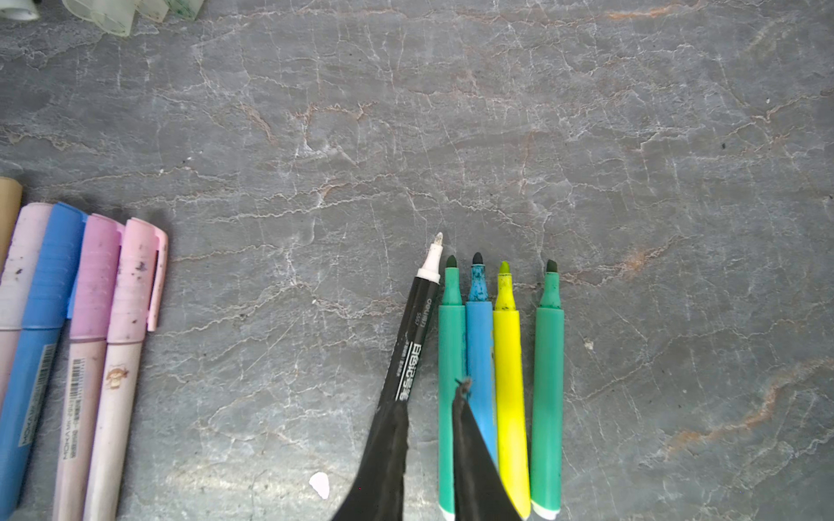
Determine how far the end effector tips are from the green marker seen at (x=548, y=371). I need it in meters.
0.090
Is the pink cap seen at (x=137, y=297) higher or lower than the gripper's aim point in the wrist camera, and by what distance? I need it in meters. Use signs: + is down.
-0.002
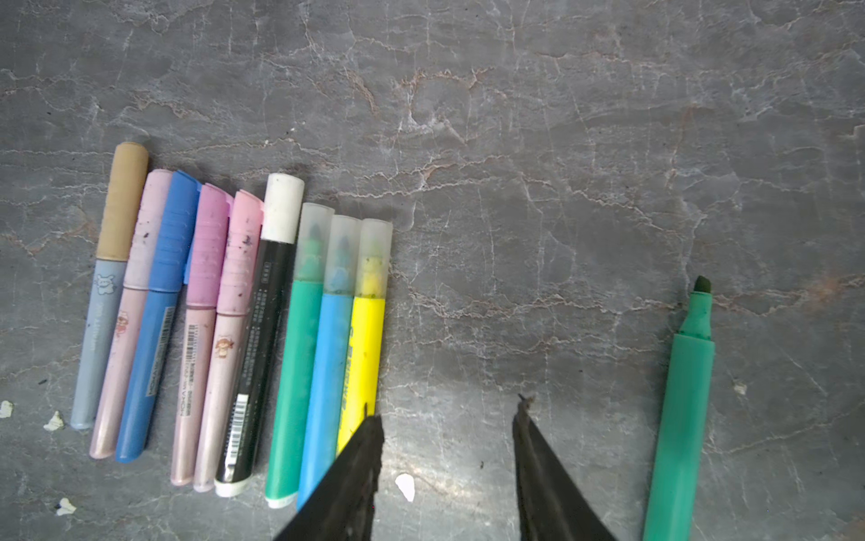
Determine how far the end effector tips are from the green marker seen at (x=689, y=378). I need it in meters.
0.114
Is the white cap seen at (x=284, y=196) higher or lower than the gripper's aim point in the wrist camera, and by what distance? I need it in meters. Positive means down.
-0.046
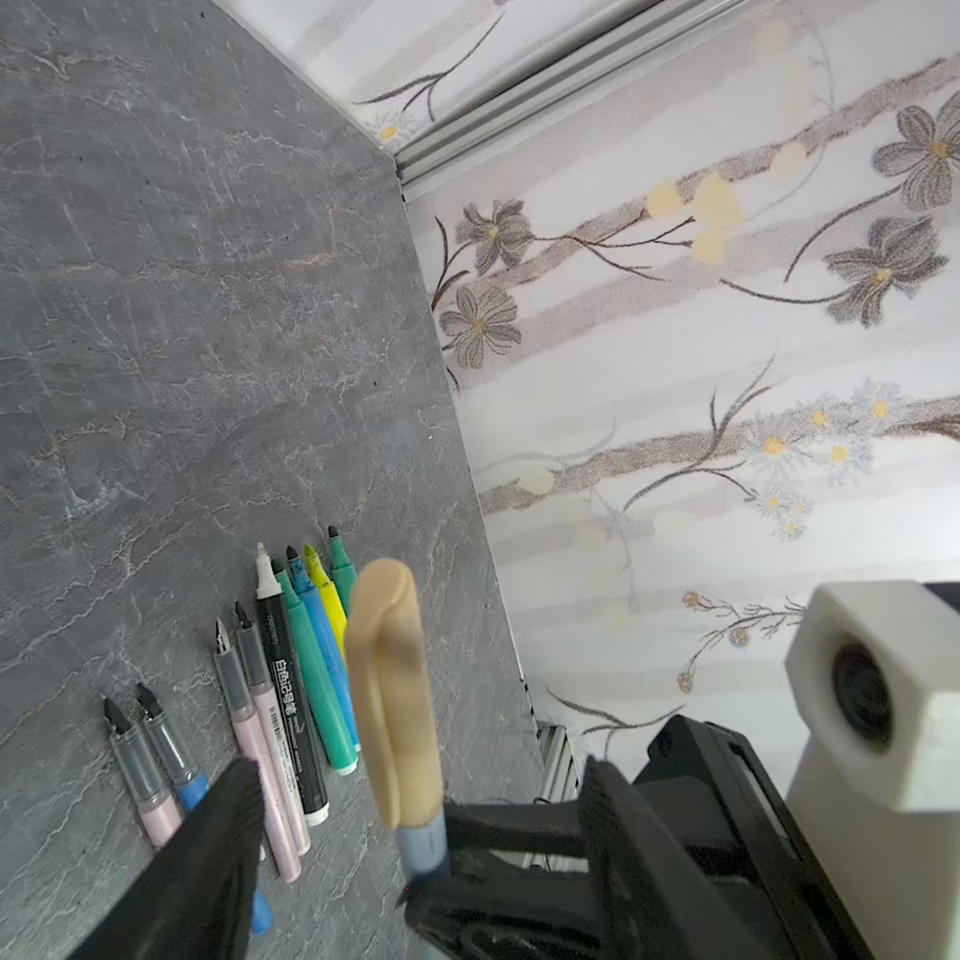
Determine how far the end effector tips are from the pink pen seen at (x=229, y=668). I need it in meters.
0.188
